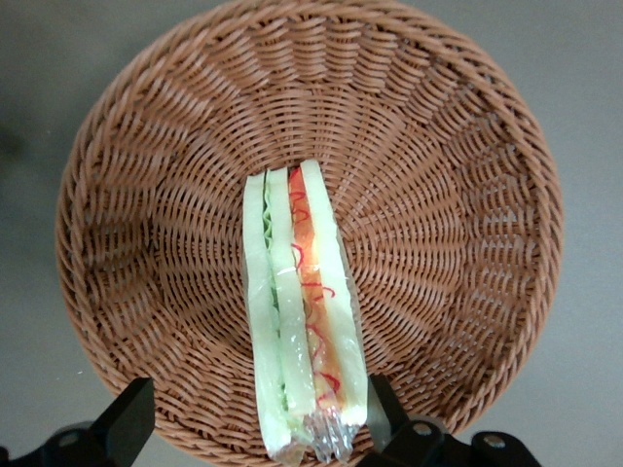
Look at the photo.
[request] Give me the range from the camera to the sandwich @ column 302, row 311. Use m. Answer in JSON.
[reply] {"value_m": 0.179}
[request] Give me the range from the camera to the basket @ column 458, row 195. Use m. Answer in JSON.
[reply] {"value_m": 0.258}
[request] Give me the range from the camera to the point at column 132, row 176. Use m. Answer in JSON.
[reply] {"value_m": 0.228}
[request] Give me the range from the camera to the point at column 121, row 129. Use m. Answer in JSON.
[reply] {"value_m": 0.204}
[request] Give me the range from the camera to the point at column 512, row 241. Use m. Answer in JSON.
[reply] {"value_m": 0.238}
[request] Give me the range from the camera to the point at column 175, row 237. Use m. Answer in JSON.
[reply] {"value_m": 0.251}
